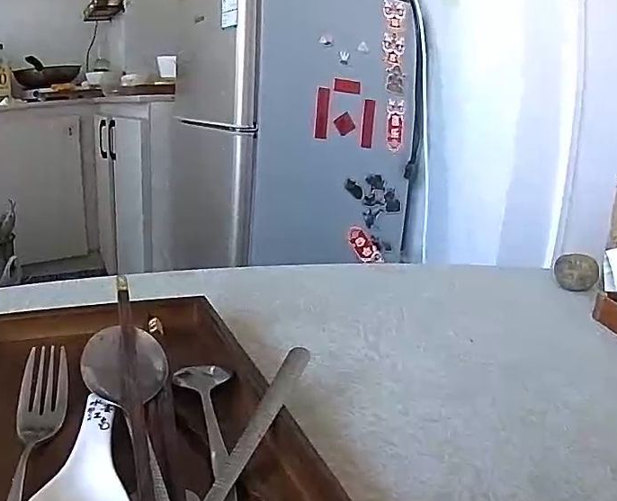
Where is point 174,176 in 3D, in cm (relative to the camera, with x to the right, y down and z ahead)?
(-31.5, -18.3, 130.3)

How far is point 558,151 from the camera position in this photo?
3.406ft

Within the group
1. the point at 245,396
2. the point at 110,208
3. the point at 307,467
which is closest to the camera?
the point at 307,467

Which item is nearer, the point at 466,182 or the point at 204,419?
the point at 204,419

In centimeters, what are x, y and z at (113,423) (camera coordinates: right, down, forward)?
(-9.1, 8.1, 24.0)

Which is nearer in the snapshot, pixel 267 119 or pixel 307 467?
pixel 307 467

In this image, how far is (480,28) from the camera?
1.006 meters

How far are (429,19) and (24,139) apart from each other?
5.080ft

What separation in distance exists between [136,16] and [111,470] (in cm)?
219.2

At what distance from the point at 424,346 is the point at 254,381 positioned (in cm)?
17.8

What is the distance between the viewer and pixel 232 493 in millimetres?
207

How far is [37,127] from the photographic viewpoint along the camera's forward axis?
1921mm

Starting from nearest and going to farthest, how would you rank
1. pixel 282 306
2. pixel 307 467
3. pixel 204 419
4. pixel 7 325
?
pixel 307 467 → pixel 204 419 → pixel 7 325 → pixel 282 306

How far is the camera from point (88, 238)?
2148 mm

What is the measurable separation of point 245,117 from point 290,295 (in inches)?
21.86

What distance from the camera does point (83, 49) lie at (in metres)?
2.321

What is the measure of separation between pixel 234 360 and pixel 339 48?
84.3 cm

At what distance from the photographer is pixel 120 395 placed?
0.823 ft

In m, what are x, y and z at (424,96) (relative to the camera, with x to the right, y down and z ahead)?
(0.252, -0.329, 1.129)

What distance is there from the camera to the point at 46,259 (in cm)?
207.3

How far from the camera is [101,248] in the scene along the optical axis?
2.108m

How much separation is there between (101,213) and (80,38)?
0.953 metres
